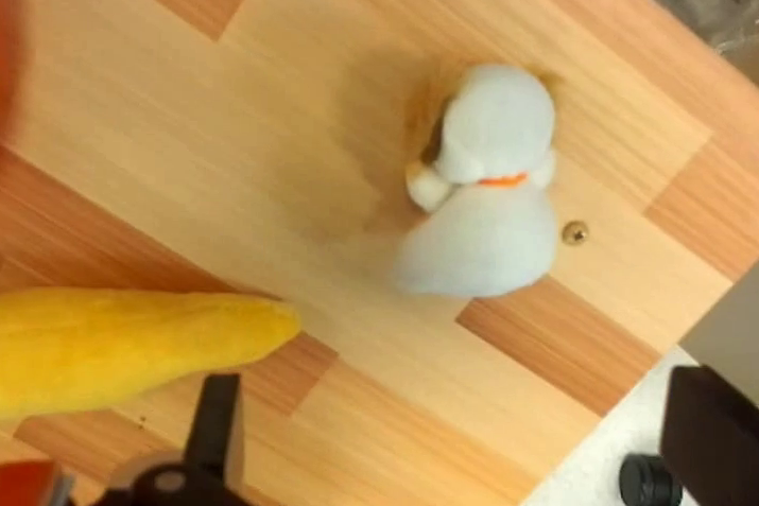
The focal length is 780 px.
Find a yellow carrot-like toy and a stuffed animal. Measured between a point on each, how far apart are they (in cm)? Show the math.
Yellow carrot-like toy: pixel (44, 350), depth ~ 22.0 cm
Stuffed animal: pixel (478, 251), depth ~ 20.8 cm
Gap across the image ~ 12.3 cm
Depth gap = 22.0 - 20.8 = 1.2 cm
Total distance = sqrt(gap across the image**2 + depth gap**2) = sqrt(12.3**2 + 1.2**2) = 12.4 cm
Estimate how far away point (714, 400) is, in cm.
13.5
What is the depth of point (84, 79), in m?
0.217
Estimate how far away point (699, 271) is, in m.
0.240
